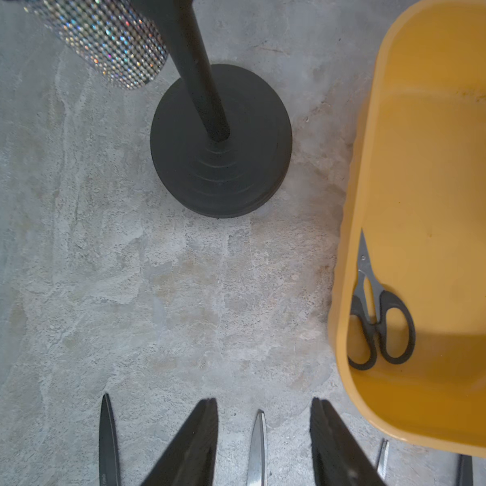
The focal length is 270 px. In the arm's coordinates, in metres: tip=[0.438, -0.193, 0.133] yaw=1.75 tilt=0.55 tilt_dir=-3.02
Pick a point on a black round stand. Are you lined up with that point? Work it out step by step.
Black round stand: pixel (226, 176)
Going straight down, the gripper lands at: (265, 331)
Offset right in the picture: about -0.028 m
Offset up in the picture: about 0.109 m
Picture right, in the arm's axes = (cos(yaw), sin(yaw)) = (cos(1.75), sin(1.75)) = (-0.178, 0.984)
Picture up, in the arm's axes = (-sin(yaw), cos(yaw)) = (-0.984, -0.178)
Move = offset right * picture right + offset up * picture up = -0.028 * (-0.178, 0.984) + 0.109 * (-0.984, -0.178) = (-0.102, -0.047) m
Target = tip + move = (0.438, -0.193) + (-0.102, -0.047) = (0.336, -0.240) m
Distance to move = sqrt((-0.102)^2 + (-0.047)^2) = 0.112 m
Lined up (within 0.02 m)? 0.112 >= 0.02, so no
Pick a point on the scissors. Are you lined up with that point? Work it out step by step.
Scissors: pixel (386, 299)
Going straight down, the gripper lands at: (265, 331)
Offset right in the picture: about 0.093 m
Offset up in the picture: about 0.023 m
Picture right, in the arm's axes = (cos(yaw), sin(yaw)) = (cos(1.75), sin(1.75)) = (-0.178, 0.984)
Picture up, in the arm's axes = (-sin(yaw), cos(yaw)) = (-0.984, -0.178)
Move = offset right * picture right + offset up * picture up = 0.093 * (-0.178, 0.984) + 0.023 * (-0.984, -0.178) = (-0.039, 0.087) m
Target = tip + move = (0.438, -0.193) + (-0.039, 0.087) = (0.399, -0.106) m
Distance to move = sqrt((-0.039)^2 + 0.087^2) = 0.095 m
Lined up (within 0.02 m)? 0.095 >= 0.02, so no
